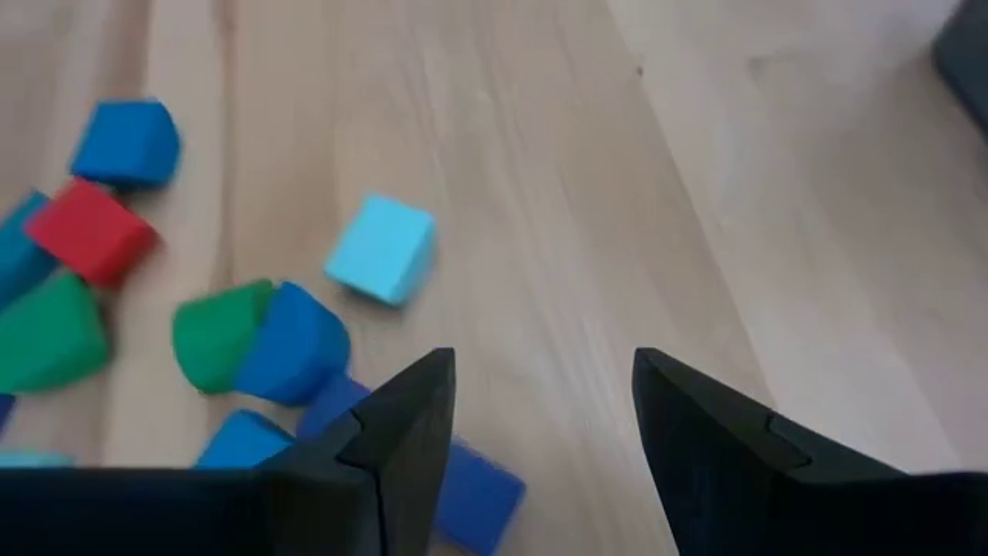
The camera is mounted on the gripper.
Taking x as the pixel column, increasing rightward, which object would argmin over x return: the red cube @ (90, 229) or the light blue cube @ (380, 246)? Answer in JSON.
Answer:
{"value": "the red cube"}
Placing cropped thumbnails of the red cube @ (90, 229) and the light blue cube @ (380, 246) side by side in their original left-to-right order, which would be at the left end, the red cube @ (90, 229) or the light blue cube @ (380, 246)? Answer in JSON.
Answer:
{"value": "the red cube"}
